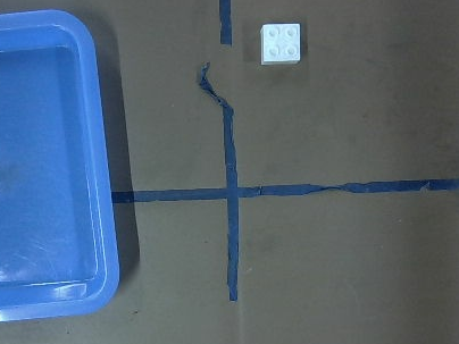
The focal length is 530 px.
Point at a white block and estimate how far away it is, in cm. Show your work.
Pixel: (281, 38)
Edge pixels: (261, 44), (300, 44)
Apparent size = 300 - 261 = 39 px
Real size ≈ 3.3 cm
Distance from the camera = focal length * real size / apparent size = 530 * 3.3 / 39 = 44.8 cm
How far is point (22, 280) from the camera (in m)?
0.493
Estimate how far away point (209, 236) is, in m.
0.490
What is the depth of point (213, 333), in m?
0.498
